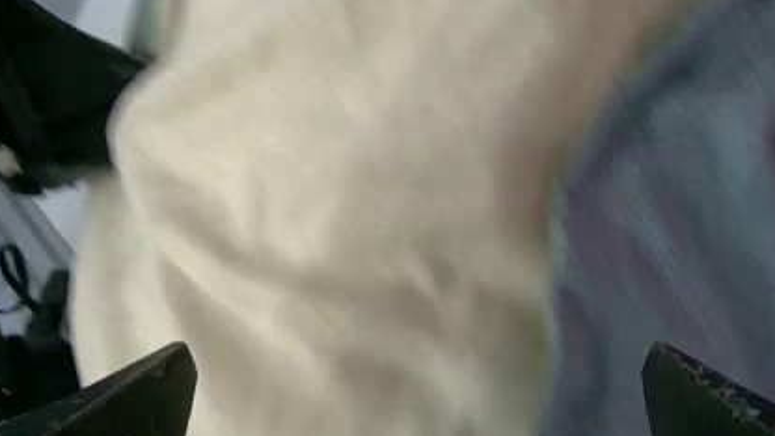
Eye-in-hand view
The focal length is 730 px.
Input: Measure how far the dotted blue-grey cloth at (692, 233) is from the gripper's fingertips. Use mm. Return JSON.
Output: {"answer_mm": 69}
